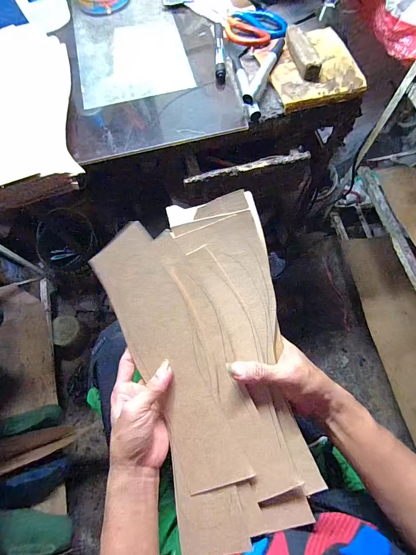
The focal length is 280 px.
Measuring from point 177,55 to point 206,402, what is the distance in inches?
22.37

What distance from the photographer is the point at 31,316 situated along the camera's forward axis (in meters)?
0.851

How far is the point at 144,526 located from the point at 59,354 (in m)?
0.675

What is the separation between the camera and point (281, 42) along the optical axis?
453mm

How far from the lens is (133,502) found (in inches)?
11.60

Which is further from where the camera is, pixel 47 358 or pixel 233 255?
pixel 47 358

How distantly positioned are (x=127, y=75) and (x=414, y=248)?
705mm

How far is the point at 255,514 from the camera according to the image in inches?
11.78

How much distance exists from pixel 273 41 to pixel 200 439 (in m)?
0.615

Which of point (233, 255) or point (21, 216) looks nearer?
point (233, 255)

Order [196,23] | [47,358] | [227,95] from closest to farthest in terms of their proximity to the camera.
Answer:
[227,95] → [196,23] → [47,358]

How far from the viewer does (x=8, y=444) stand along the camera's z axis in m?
0.617

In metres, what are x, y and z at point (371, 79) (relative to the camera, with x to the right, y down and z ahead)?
(0.436, -0.528, 0.748)

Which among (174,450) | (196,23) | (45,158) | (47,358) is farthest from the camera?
(47,358)

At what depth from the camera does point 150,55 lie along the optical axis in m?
0.496

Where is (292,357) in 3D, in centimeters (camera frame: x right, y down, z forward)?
(9.8, 9.3, 32.7)

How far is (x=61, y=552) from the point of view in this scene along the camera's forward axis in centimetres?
59.5

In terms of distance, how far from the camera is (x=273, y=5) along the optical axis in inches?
21.62

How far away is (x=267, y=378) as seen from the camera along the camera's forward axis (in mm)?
310

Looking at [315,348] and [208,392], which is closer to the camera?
[208,392]

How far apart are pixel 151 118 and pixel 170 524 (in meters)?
0.571

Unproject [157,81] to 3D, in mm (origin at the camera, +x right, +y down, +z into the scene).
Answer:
(-85, -330, 474)

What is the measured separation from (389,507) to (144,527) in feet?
0.846
